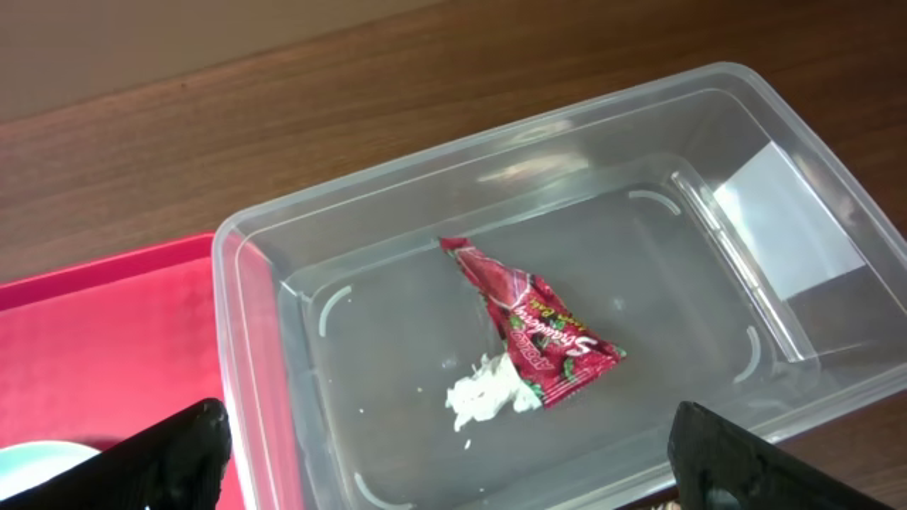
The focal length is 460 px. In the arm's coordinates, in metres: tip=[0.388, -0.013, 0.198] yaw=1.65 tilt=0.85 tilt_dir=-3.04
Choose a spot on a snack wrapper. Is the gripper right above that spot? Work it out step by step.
Snack wrapper: at (559, 354)
Going straight down, the gripper lands at: (457, 447)
Error right in the picture: about 0.056 m
Error up in the picture: about 0.047 m
Picture right, in the arm's axes = (cos(yaw), sin(yaw)) = (cos(1.65), sin(1.65)) = (-0.079, 0.997)
Picture up, in the arm's axes = (-sin(yaw), cos(yaw)) = (-0.997, -0.079)
Move = error right * picture right + error up * picture up = 0.056 * (-0.079, 0.997) + 0.047 * (-0.997, -0.079) = (-0.051, 0.052) m
Goal = tip + move = (0.388, -0.013) + (-0.051, 0.052) = (0.337, 0.039) m
Distance to move = sqrt((-0.051)^2 + 0.052^2) = 0.073 m
Lined up (within 0.02 m)? 0.073 >= 0.02, so no
